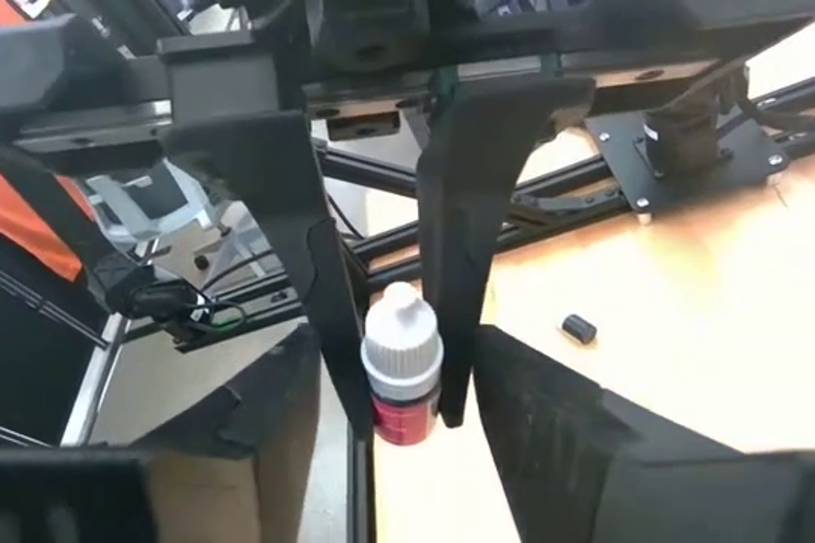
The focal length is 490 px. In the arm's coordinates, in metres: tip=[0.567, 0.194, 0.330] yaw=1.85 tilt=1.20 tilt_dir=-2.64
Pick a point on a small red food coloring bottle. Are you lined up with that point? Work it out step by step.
Small red food coloring bottle: pixel (402, 386)
Where the gripper would land, going straight down: (402, 352)
Offset right in the image ≈ -0.003 m
Offset up in the image ≈ -0.004 m
Image right, in the arm's axes = (cos(yaw), sin(yaw)) = (cos(1.85), sin(1.85)) = (-0.276, 0.961)
Image up, in the arm's axes = (-sin(yaw), cos(yaw)) = (-0.961, -0.276)
Move = offset right * image right + offset up * image up = -0.003 * (-0.276, 0.961) + (-0.004) * (-0.961, -0.276) = (0.005, -0.002) m
New position = tip + move = (0.567, 0.194) + (0.005, -0.002) = (0.572, 0.192) m
Distance to move = sqrt(0.005^2 + (-0.002)^2) = 0.005 m
Lined up (within 0.02 m)? 0.005 < 0.02, so yes
